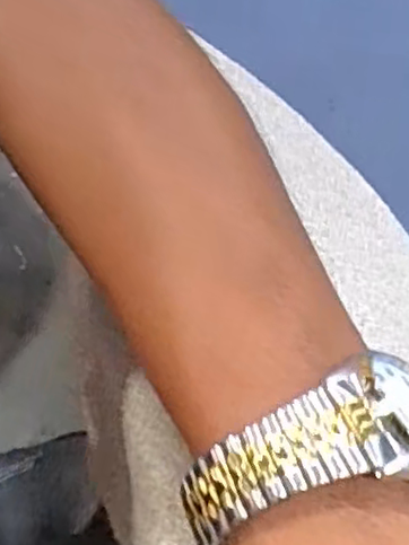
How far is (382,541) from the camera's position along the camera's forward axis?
14.1 centimetres

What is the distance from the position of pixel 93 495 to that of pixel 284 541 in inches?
17.61

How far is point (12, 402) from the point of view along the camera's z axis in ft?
3.938

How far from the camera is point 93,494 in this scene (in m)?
0.563

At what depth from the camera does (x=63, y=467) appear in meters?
0.576

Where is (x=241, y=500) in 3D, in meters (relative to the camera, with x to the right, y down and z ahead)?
(0.007, 0.044, 0.146)

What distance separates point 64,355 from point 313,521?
1.110 m

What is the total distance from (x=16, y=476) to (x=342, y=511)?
47.5 cm

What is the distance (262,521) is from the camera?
144 millimetres

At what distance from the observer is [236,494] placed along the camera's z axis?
146 mm

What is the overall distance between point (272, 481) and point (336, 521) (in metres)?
0.014

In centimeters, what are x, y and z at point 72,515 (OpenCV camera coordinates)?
(-9.4, 17.5, 55.1)

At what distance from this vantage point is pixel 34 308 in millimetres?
1267

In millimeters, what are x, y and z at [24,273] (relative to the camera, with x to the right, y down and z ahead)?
(-304, 2, 1289)

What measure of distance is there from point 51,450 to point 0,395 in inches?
25.37

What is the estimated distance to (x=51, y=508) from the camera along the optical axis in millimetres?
551

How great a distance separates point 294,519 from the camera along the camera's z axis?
142 millimetres
